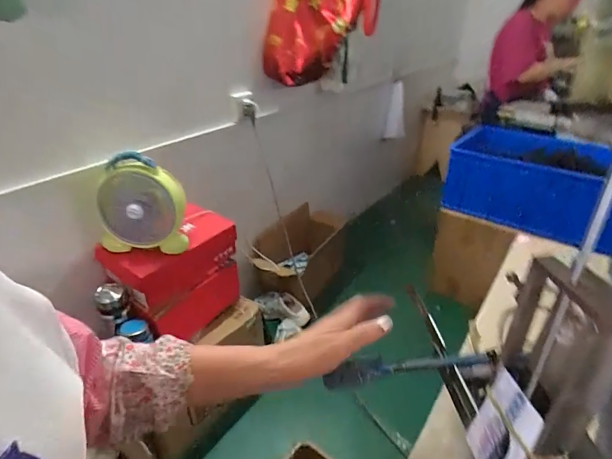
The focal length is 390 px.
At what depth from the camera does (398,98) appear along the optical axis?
194.5 centimetres

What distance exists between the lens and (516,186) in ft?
4.406

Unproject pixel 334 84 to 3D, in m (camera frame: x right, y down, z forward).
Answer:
(0.105, -0.541, 1.455)

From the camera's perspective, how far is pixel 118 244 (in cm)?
101.5

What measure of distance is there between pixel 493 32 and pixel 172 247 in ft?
5.931

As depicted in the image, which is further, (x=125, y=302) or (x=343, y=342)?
(x=125, y=302)

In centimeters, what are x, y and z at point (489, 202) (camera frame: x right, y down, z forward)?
(66.0, -9.6, 140.7)

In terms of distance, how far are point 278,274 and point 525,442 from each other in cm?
130.7

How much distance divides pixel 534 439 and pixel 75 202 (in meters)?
1.050

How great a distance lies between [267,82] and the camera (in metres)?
1.255

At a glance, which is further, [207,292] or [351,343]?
[207,292]

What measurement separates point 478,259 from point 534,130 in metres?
0.509

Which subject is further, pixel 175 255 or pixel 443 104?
pixel 443 104

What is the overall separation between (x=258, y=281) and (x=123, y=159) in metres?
0.776

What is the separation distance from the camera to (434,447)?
1.389ft

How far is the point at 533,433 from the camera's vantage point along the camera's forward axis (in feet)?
0.932

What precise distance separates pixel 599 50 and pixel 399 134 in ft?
7.347

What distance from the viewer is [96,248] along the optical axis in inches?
39.85

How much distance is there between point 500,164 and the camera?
52.44 inches

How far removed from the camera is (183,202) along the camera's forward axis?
101.8 cm

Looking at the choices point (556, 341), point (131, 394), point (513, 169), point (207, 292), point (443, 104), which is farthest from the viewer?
point (443, 104)

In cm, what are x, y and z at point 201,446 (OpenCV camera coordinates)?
(-29.2, 60.2, 107.6)

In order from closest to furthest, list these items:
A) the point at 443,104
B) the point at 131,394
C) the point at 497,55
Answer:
1. the point at 131,394
2. the point at 497,55
3. the point at 443,104
